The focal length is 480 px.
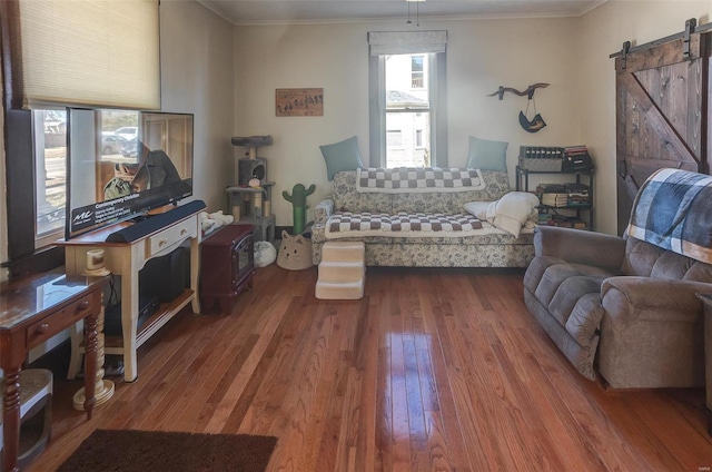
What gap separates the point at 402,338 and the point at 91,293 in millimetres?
1768

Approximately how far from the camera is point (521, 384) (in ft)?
7.97

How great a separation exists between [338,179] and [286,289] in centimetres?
159

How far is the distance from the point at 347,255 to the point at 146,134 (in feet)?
6.09

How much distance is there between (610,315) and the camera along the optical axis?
7.36ft

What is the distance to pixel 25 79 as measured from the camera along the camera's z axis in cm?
226

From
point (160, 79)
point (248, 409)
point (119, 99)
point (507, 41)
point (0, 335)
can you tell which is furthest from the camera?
point (507, 41)

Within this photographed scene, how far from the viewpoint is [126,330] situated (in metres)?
2.42

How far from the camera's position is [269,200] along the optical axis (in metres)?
5.43

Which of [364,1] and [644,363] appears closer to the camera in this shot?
[644,363]

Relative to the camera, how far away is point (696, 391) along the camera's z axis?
2.35 metres

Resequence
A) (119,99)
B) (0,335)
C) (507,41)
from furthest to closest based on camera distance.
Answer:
(507,41) → (119,99) → (0,335)

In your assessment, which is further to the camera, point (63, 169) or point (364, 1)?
point (364, 1)

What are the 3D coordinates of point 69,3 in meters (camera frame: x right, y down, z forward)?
(-1.51, -1.22, 2.54)

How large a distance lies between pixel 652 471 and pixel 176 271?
2720 millimetres

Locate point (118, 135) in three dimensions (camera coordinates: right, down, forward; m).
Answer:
(-1.27, -0.54, 2.56)

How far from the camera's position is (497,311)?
3.49m

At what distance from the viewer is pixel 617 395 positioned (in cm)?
232

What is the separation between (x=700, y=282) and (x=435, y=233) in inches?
86.3

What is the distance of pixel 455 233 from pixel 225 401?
2623mm

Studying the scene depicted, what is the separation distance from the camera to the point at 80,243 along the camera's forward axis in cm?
232

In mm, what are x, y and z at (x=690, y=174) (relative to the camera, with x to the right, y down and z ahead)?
(1880, -347, 2703)

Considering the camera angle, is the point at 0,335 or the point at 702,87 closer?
the point at 0,335
